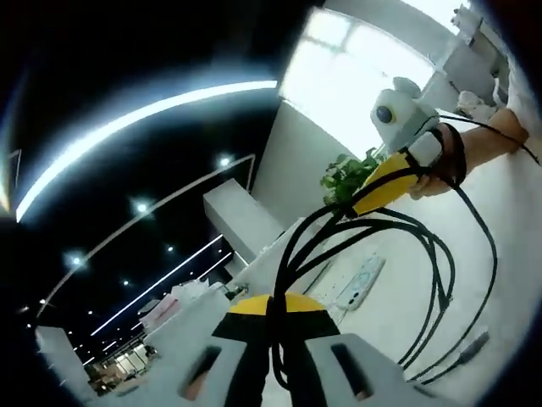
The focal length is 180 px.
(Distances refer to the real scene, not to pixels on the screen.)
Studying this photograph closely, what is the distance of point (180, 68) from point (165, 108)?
2.009ft

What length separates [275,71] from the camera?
2277mm

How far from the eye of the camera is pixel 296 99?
2.507 metres

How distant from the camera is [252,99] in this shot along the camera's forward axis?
2.479 meters

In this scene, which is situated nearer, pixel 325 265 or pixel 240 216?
pixel 325 265

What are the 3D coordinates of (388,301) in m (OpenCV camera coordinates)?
(0.189, 0.162, 0.230)

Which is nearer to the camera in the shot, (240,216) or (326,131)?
(326,131)

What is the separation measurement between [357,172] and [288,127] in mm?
2493

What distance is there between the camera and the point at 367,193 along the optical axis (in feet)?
0.343

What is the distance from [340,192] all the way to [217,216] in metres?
2.722

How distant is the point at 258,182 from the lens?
4389 millimetres

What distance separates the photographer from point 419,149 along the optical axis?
0.097 meters

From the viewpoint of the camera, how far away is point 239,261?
4.849 m

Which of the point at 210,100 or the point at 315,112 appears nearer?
the point at 210,100

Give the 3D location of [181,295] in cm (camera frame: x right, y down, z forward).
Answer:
(-35.3, 32.7, 53.2)

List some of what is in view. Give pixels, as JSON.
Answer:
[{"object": "white desk", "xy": [508, 247]}, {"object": "black cable", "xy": [434, 264]}]

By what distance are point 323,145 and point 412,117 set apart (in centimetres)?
272.1

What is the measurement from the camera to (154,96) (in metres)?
1.364
